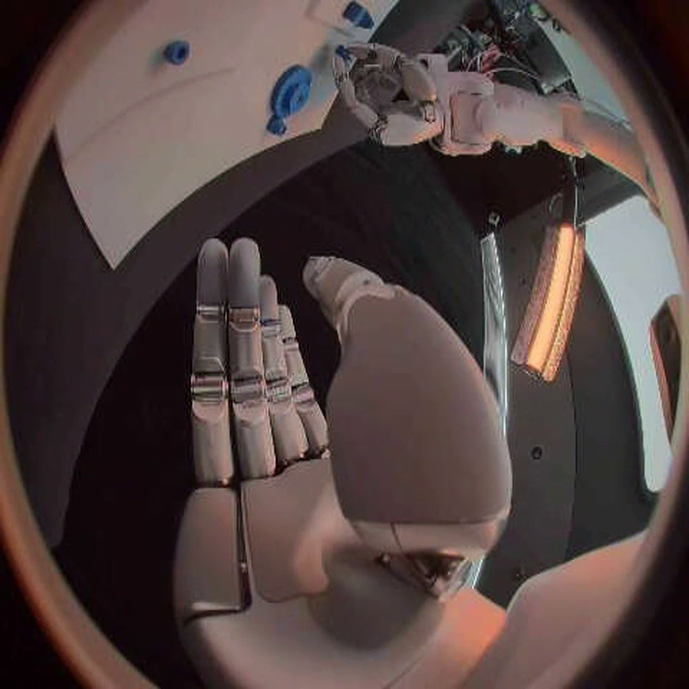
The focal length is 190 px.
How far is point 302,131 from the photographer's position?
255 millimetres

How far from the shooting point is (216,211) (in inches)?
9.13

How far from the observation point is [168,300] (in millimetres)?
212

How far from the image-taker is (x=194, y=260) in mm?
238

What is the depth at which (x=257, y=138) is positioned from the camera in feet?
0.601

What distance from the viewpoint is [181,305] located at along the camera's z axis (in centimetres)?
22.7

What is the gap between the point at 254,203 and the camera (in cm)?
31.5

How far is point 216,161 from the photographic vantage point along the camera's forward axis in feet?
0.500

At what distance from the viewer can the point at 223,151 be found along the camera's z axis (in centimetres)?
15.1
